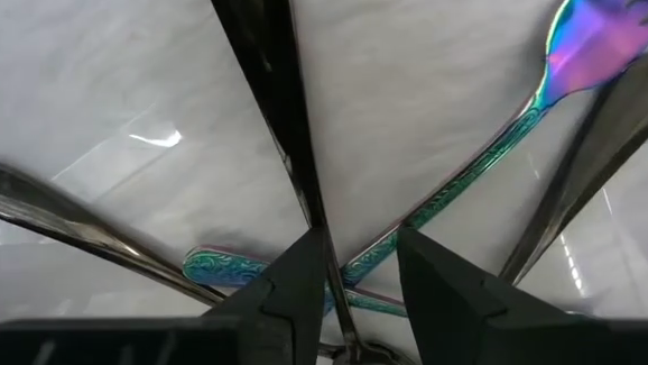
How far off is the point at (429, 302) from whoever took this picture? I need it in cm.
The depth is 7.9 cm.
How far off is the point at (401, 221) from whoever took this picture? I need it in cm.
The depth is 11.7 cm.
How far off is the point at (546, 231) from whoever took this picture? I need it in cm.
The depth is 11.5 cm.
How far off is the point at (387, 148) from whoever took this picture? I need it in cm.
The depth is 10.4 cm.
